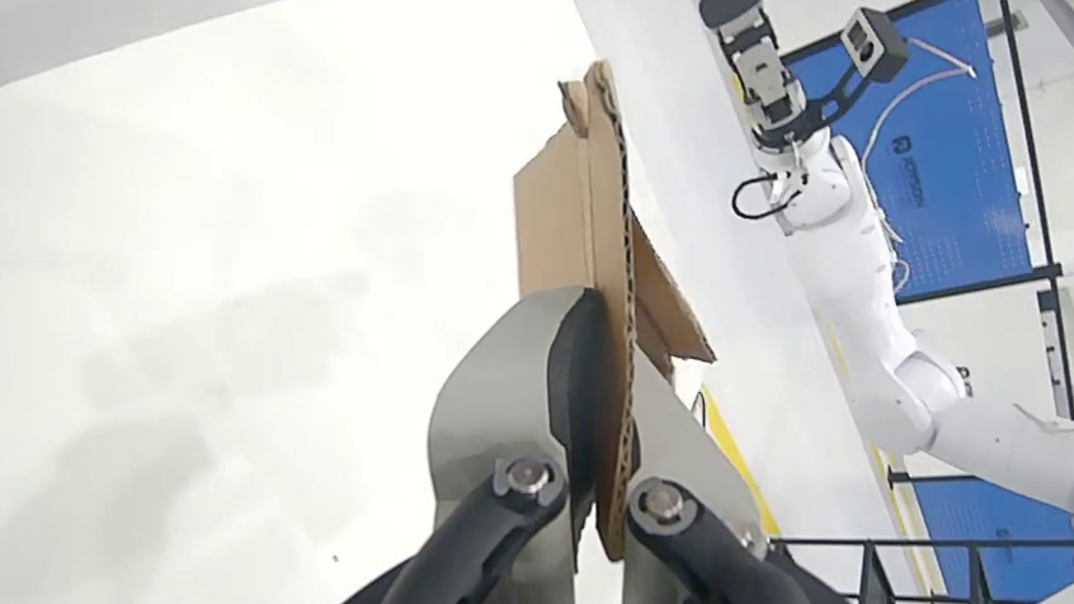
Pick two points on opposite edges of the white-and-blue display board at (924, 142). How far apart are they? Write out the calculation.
True span ≈ 140.0 cm
Opposite edges: (898, 18), (954, 287)
Span in pixels = √((954 − 898)² + (287 − 18)²) = 275 px
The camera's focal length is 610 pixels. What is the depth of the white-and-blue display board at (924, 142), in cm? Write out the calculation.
Depth = focal length × true span / span in pixels = 610 × 140.0 / 275 = 310.5 cm
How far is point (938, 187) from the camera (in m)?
3.004
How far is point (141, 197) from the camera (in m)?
0.316
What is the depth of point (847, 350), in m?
0.738
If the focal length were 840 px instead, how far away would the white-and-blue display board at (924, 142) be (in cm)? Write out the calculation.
Depth = focal length × true span / span in pixels = 840 × 140.0 / 275 = 427.6 cm
